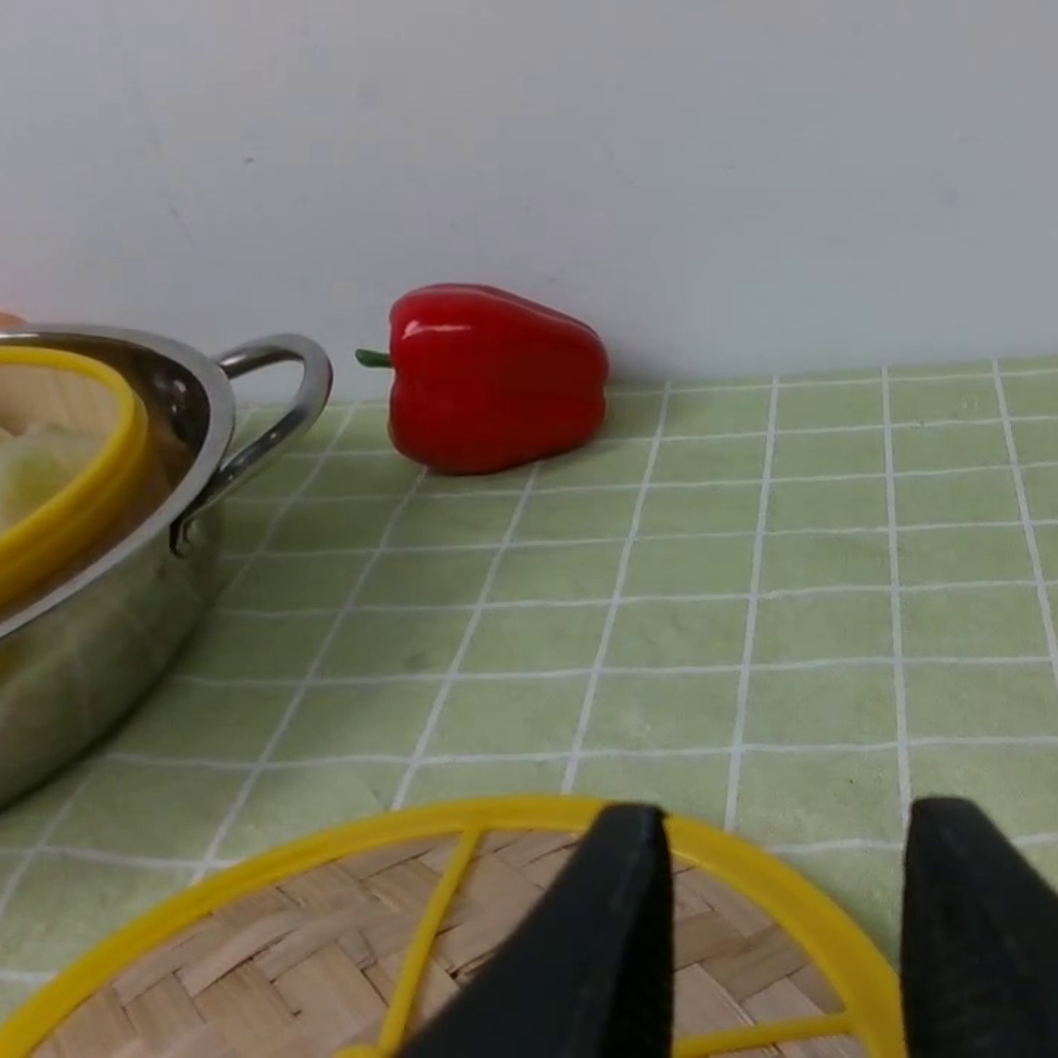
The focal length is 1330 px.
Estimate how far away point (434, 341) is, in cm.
48.3
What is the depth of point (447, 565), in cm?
44.5
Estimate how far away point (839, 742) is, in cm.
34.4
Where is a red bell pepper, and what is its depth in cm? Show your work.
Location: (497, 391)
Endpoints: (396, 379), (606, 379)
Size in the image = 606 - 396 = 210 px
Real size ≈ 8.3 cm
Distance = focal length · real size / size in the image = 1330 · 8.3 / 210 = 52.6 cm
